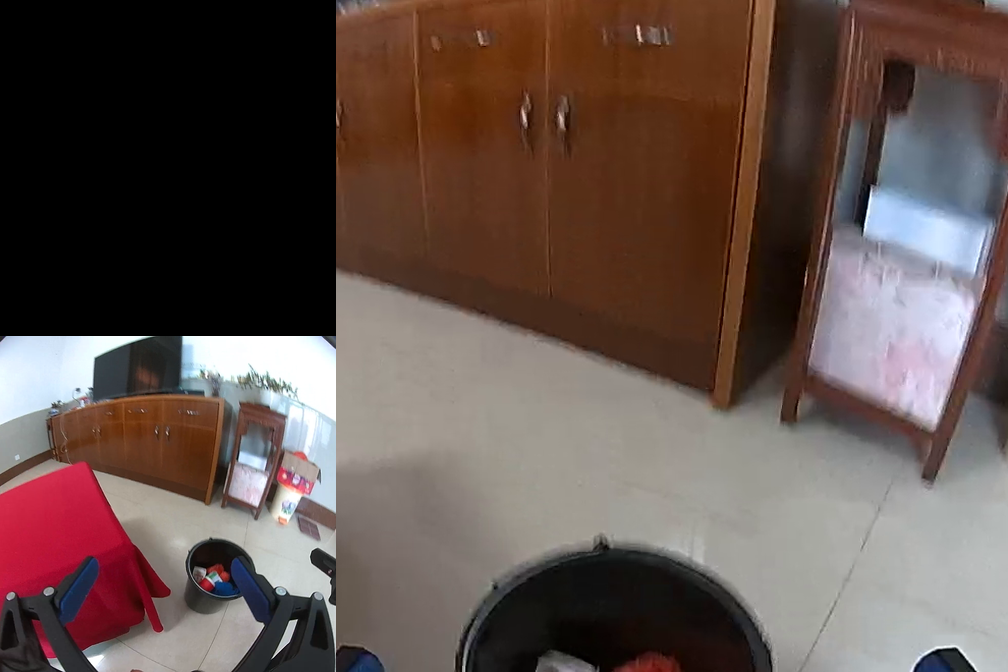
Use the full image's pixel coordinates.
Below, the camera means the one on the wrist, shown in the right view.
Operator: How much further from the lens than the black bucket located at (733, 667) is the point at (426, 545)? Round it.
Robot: 32cm
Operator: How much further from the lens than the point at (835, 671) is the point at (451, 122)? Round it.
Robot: 56cm
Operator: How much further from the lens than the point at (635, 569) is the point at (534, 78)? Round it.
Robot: 56cm
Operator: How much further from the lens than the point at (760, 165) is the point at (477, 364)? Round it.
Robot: 30cm
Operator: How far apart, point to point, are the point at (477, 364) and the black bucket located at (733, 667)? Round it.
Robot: 92cm
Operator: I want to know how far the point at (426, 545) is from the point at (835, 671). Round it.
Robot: 59cm
